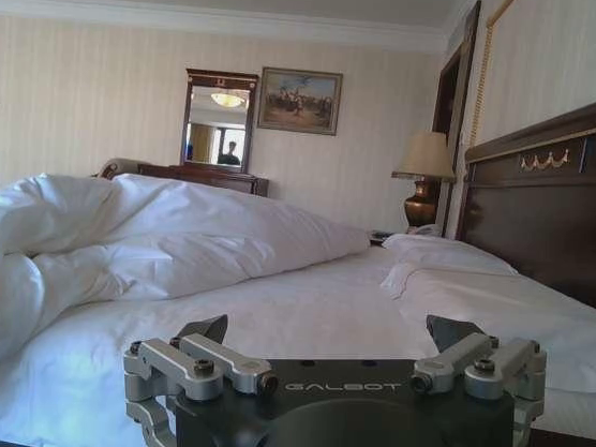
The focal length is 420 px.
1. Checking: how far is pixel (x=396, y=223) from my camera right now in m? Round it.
4.1 m
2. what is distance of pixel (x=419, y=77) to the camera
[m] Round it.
4.0 m
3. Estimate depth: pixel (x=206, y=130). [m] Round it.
4.3 m
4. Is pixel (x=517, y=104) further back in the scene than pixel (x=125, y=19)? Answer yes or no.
no
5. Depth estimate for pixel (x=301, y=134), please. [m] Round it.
4.2 m
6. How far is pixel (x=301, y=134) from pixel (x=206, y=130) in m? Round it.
1.0 m
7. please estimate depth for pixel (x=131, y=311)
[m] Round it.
0.8 m
